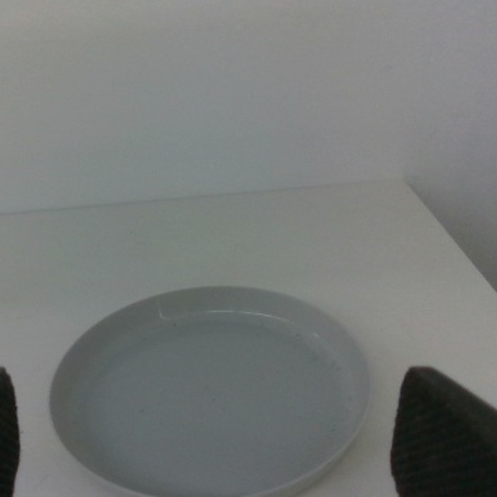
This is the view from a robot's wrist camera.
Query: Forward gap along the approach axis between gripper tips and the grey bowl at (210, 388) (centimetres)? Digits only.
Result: 22.5
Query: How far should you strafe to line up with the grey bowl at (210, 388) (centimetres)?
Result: right: 1.5
